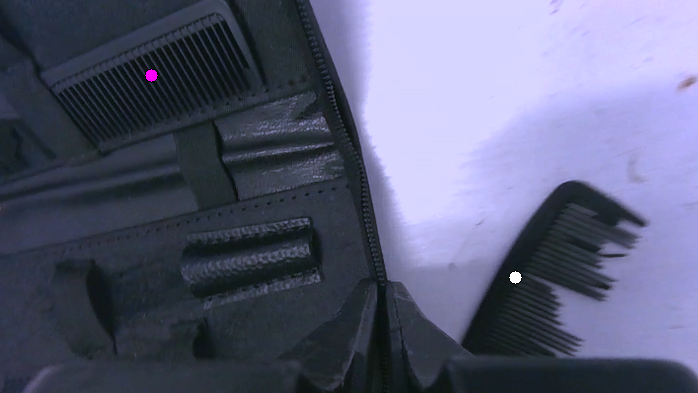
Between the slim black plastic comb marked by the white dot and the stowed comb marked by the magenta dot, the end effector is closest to the slim black plastic comb.
